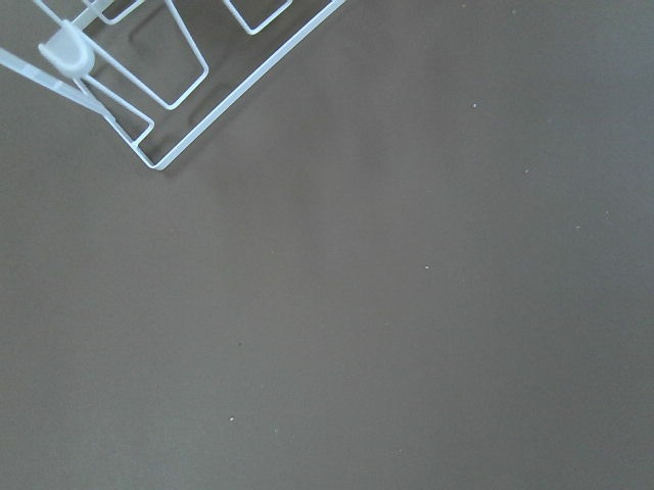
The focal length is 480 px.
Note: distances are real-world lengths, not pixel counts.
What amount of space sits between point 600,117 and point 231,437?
1.286ft

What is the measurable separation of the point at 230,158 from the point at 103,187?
10.8 cm

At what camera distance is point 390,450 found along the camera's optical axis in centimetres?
38.9

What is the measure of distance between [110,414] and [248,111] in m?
0.28

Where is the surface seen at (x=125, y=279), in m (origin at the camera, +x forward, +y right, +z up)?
(0.394, -0.167, -0.026)

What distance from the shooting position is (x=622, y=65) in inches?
14.50

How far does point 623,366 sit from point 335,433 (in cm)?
23.7

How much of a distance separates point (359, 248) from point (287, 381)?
124 millimetres

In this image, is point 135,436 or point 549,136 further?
point 135,436

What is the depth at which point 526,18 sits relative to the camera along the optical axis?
37.0cm

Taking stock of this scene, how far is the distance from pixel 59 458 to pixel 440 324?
0.34 metres

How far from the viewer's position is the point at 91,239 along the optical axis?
39.4cm

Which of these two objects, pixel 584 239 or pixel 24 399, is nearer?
pixel 584 239

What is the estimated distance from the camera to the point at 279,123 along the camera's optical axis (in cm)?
38.3

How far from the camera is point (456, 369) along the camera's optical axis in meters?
0.38

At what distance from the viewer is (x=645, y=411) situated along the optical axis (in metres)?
0.38

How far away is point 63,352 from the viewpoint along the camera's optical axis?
398mm

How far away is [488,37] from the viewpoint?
372mm

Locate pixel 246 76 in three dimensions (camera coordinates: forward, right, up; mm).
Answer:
(382, -65, 138)

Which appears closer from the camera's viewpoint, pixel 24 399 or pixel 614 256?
pixel 614 256

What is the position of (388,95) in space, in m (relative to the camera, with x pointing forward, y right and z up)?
(0.378, 0.049, 0.121)
